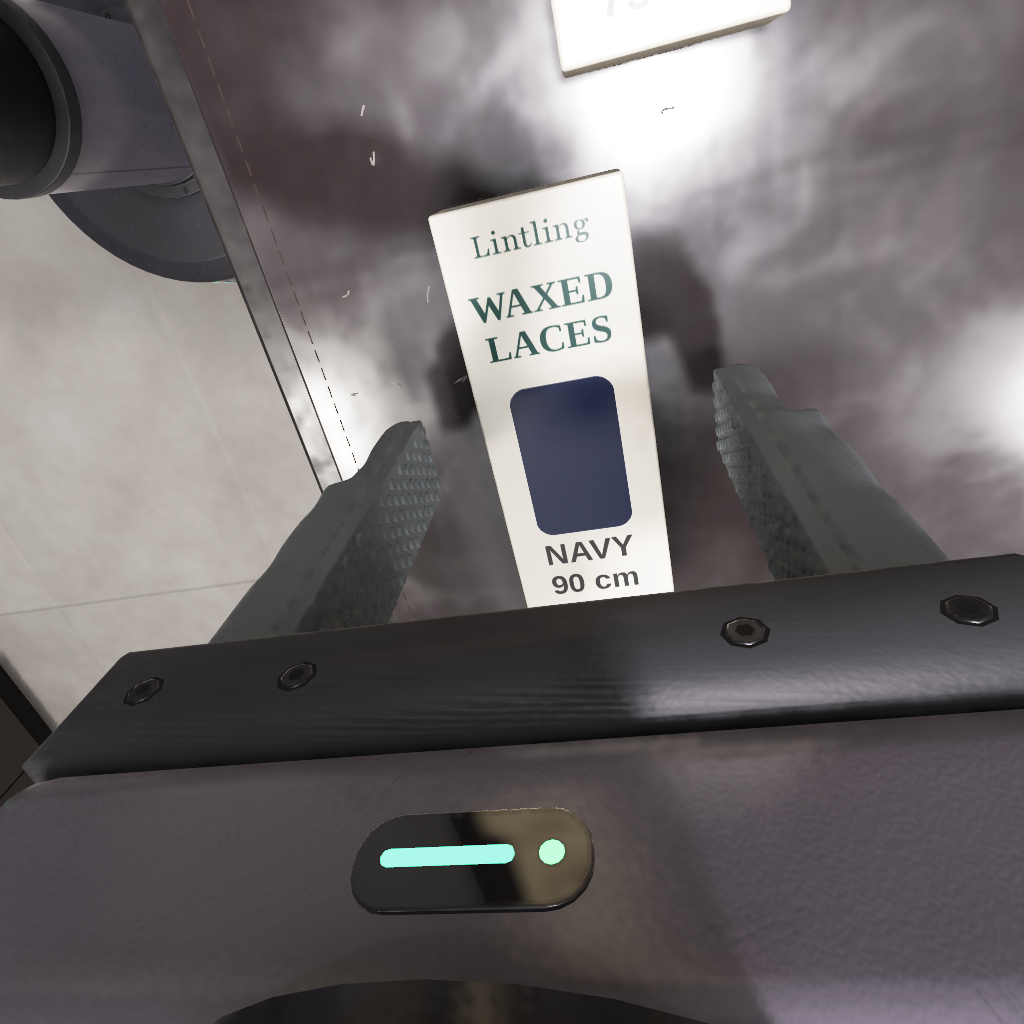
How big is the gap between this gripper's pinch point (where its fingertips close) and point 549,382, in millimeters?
16

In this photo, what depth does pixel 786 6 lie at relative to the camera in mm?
139

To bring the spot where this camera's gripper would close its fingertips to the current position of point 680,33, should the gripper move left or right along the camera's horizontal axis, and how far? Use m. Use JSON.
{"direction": "right", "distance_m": 0.021}

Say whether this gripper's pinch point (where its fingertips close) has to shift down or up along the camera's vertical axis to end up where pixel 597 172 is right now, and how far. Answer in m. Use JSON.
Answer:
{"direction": "up", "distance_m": 0.069}

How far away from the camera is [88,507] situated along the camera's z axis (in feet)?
4.694

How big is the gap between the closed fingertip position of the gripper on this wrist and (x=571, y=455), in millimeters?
13

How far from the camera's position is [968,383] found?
19.1 cm

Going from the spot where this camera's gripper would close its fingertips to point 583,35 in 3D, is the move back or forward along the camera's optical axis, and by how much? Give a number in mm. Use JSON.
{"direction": "back", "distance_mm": 39}

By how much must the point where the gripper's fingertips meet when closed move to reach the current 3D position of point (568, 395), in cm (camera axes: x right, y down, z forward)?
(0.0, -1.1, 0.2)

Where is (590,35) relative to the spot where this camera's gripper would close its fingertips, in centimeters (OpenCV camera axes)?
(0.2, -8.4, -3.9)

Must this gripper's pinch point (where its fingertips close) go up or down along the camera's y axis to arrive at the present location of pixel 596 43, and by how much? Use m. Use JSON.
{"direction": "up", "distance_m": 0.083}

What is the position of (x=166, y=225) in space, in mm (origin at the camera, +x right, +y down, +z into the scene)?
(-456, -378, 856)

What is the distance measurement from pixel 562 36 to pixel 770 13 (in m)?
0.045

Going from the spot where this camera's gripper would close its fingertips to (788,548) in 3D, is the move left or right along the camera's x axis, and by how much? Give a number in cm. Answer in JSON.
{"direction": "right", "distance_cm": 3.1}

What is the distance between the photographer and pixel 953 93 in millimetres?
158

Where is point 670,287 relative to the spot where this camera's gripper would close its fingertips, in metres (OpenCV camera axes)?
(0.029, -0.042, 0.002)

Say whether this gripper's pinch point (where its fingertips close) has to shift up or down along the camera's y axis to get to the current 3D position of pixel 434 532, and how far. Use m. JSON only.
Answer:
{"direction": "down", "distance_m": 0.029}

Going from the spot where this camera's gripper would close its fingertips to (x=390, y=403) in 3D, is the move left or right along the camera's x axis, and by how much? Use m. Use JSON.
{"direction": "left", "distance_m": 0.056}
